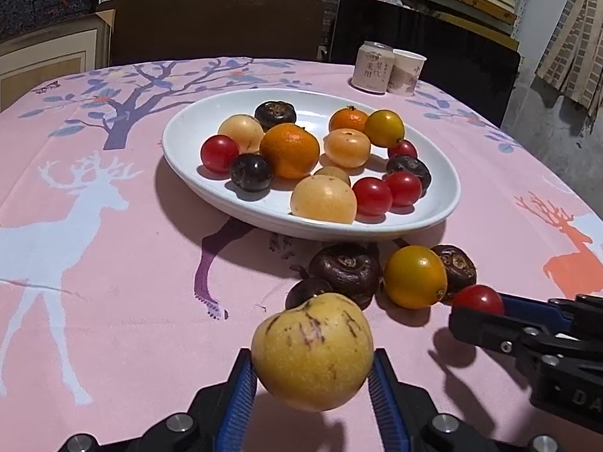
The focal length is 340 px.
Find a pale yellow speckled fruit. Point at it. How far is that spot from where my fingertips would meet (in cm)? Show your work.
Where the fingertips would meet: pixel (310, 363), depth ~ 13.1 cm
Pale yellow speckled fruit: pixel (312, 352), depth ~ 10.1 cm
Ahead = object depth - fingertip depth = 10.1 - 13.1 = -3.0 cm
Right of the fingertips ~ 0.1 cm
Down from the fingertips ~ -1.1 cm
Straight-line distance = sqrt(ahead**2 + right**2 + down**2) = sqrt((-3.0)**2 + 0.1**2 + (-1.1)**2) = 3.2 cm
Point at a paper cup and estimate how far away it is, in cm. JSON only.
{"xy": [408, 72], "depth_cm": 52.8}
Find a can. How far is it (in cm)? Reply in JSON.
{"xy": [373, 68], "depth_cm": 50.5}
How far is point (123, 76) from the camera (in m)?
0.447
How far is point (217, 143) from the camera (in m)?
0.237
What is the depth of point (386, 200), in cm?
23.8
